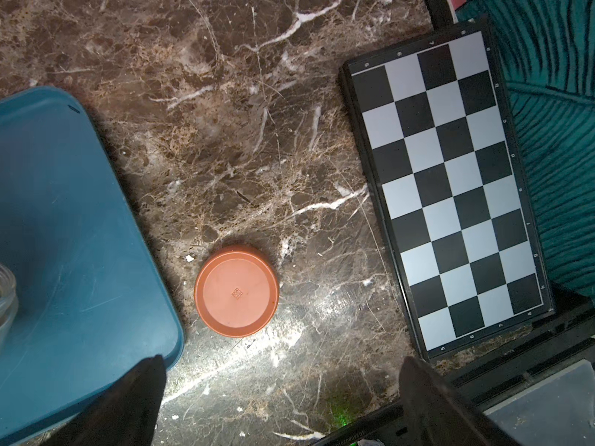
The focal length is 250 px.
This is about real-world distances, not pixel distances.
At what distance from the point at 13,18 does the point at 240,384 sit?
15.29 inches

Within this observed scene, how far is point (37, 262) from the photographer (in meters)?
0.22

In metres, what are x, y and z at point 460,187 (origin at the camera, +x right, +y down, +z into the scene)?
(0.153, -0.031, 0.249)

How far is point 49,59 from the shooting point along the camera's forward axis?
0.22 meters

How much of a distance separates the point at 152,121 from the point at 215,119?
6.0cm

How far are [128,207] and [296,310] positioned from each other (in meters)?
0.19

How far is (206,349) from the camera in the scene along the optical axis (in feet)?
0.81

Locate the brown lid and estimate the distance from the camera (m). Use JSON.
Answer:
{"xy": [236, 291], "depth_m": 0.233}

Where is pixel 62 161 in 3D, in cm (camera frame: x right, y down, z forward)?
(-21.9, -5.3, 21.8)

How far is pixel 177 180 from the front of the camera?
0.781 feet

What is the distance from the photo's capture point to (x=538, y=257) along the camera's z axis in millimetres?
262

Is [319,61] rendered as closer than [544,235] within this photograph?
Yes

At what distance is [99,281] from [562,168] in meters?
0.48

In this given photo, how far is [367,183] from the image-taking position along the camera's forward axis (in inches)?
10.38

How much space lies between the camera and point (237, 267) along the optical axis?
9.15 inches

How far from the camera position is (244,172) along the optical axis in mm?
248

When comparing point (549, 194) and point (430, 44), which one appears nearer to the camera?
point (430, 44)

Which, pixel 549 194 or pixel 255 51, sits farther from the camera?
pixel 549 194
